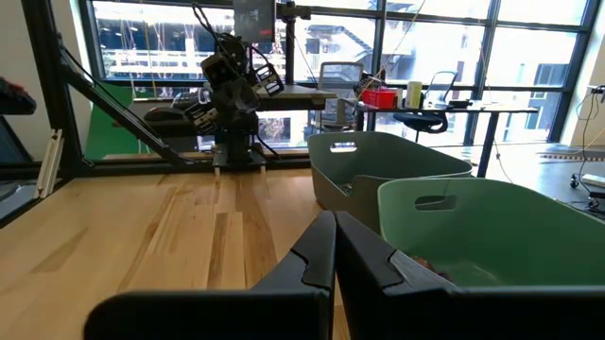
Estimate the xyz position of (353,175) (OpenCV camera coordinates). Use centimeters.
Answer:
(9.5, 1.1, 65.5)

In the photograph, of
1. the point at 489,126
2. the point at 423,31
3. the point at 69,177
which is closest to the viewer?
the point at 69,177

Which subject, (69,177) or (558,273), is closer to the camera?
(558,273)

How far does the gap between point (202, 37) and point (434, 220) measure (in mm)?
3525

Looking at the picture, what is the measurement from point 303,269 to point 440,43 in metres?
4.620

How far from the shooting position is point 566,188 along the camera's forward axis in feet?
9.771

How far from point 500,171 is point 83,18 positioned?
184.86 inches

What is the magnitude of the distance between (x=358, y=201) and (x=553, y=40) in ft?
17.788

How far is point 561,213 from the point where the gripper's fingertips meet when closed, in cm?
31.7

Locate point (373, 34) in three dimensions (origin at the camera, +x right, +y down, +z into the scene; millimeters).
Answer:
(808, -1672, 3766)

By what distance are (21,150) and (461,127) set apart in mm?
4847

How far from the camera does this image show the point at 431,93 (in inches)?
129.63

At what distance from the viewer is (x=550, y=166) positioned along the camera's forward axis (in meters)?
3.595

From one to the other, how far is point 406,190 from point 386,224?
0.054m

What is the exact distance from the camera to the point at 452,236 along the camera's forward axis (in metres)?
0.393

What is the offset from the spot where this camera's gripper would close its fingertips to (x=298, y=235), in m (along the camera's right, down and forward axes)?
(-0.026, 0.084, 0.367)

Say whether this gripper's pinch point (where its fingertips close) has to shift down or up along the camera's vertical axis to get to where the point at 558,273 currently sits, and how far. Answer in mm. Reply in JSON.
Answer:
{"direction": "down", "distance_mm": 86}

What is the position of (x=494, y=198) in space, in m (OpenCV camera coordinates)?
(0.228, 0.035, 0.372)

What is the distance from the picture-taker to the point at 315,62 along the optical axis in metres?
3.730

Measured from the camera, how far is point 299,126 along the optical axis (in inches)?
136.21

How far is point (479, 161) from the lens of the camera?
320.0cm

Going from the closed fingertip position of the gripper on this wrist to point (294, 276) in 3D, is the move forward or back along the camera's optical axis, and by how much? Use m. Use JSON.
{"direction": "back", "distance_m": 0.047}

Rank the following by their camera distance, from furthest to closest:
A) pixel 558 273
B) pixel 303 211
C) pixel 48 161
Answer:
pixel 48 161
pixel 303 211
pixel 558 273

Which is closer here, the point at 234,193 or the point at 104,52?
the point at 234,193

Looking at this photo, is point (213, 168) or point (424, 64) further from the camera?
point (424, 64)

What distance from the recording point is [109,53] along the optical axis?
3.200m

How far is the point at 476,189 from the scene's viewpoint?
0.380m
